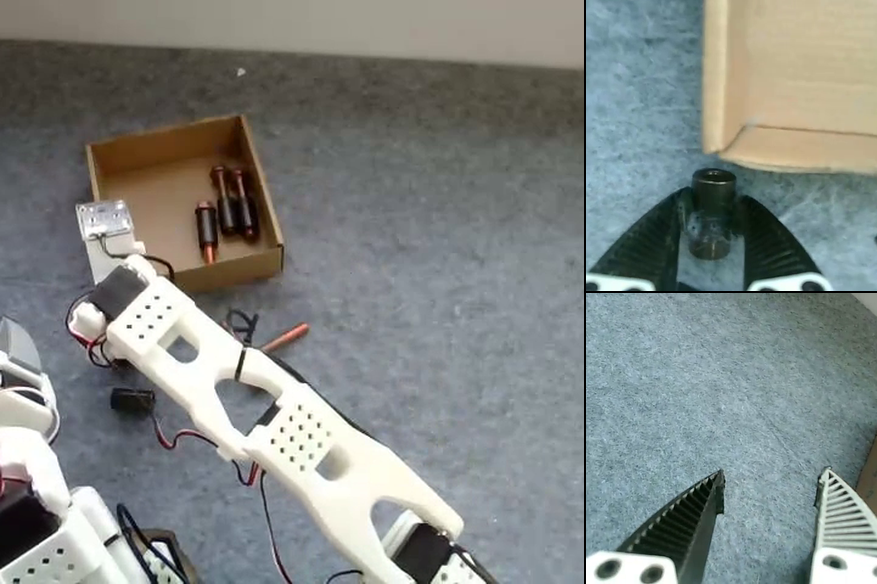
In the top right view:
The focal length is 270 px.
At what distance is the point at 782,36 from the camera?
0.302 feet

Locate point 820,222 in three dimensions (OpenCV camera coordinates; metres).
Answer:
(0.035, 0.031, 0.110)

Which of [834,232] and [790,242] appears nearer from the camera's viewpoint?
[790,242]

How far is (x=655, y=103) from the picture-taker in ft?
0.340

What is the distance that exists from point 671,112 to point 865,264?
10.0 centimetres

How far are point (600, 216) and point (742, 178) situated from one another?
6.5cm

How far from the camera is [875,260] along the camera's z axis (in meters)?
0.113

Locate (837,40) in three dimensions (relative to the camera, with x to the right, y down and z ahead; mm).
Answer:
(35, -34, 91)

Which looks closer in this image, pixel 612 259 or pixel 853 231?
pixel 612 259

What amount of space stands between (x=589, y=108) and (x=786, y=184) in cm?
8.3

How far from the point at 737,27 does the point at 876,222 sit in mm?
90

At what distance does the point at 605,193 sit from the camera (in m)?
0.115

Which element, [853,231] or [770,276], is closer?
[770,276]

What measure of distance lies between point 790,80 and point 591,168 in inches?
3.41

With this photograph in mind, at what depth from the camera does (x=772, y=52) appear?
9.3cm

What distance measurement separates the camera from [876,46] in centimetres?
9.1

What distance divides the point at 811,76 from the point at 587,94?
0.277 ft

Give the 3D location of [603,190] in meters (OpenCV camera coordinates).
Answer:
(-0.054, 0.019, 0.115)

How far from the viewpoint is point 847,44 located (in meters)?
0.091

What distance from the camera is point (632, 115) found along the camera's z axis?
106mm

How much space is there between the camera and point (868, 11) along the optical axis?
88 mm
